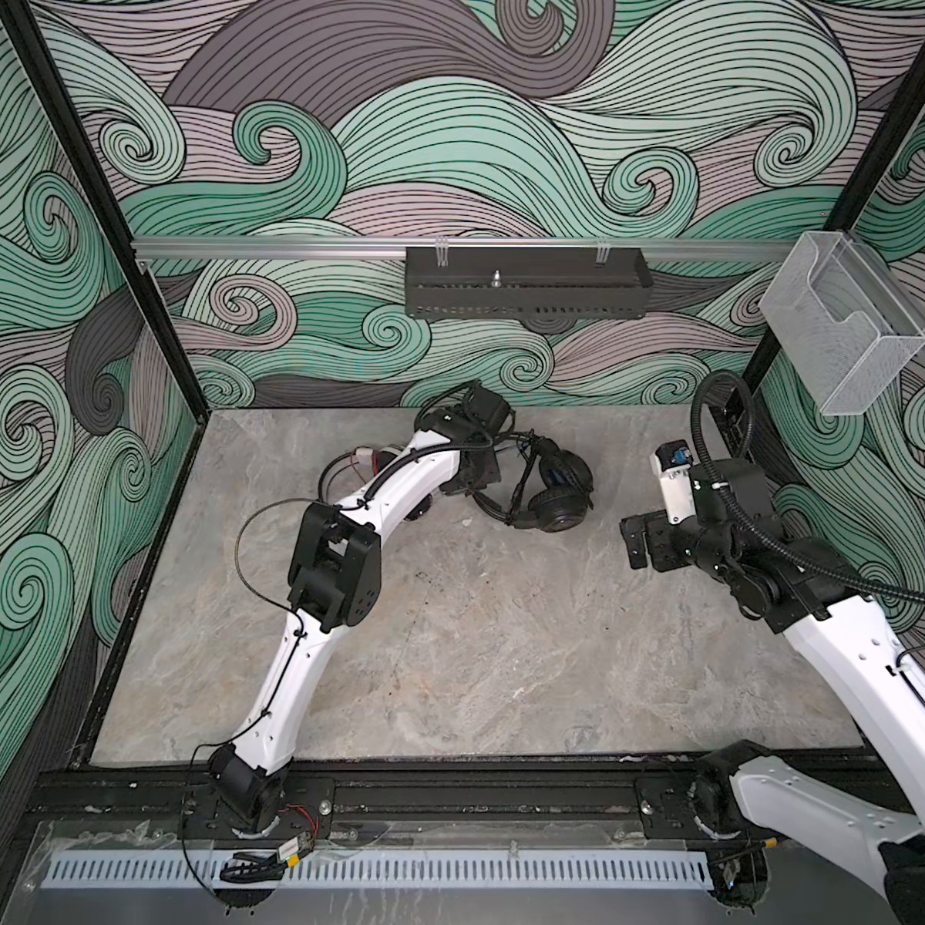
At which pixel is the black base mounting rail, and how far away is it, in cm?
(473, 812), 76.1 cm
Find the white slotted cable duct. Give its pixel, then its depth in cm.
(61, 870), 70.6 cm
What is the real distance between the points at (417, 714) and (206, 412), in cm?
80.7
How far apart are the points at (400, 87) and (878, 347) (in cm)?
76.1
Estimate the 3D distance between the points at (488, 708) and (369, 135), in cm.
88.8
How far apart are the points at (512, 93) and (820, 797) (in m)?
0.94
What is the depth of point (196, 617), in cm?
92.8
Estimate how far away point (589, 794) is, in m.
0.77
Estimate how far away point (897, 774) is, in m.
0.43
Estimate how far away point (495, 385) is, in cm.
124.6
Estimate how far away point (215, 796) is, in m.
0.69
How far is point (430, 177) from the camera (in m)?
0.92
